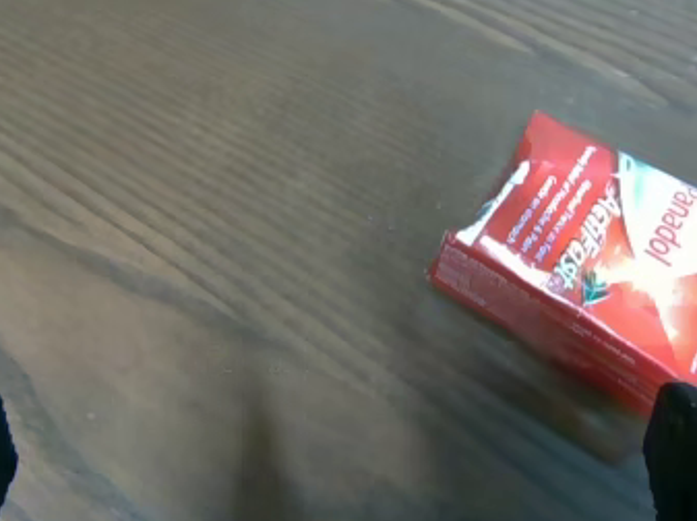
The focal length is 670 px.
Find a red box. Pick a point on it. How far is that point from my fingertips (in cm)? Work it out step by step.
Where the fingertips would meet: pixel (305, 422), depth ≈ 9.5 cm
Red box: pixel (600, 259), depth ≈ 20.3 cm
Forward = object depth − fingertip depth = 20.3 − 9.5 = 10.8 cm
Right of the fingertips ≈ 8.8 cm
Down from the fingertips ≈ -1.1 cm
Distance = √(forward² + right² + down²) = √(10.8² + 8.8² + (-1.1)²) = 14.0 cm
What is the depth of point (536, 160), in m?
0.222
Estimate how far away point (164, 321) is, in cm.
22.7
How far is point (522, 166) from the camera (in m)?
0.221
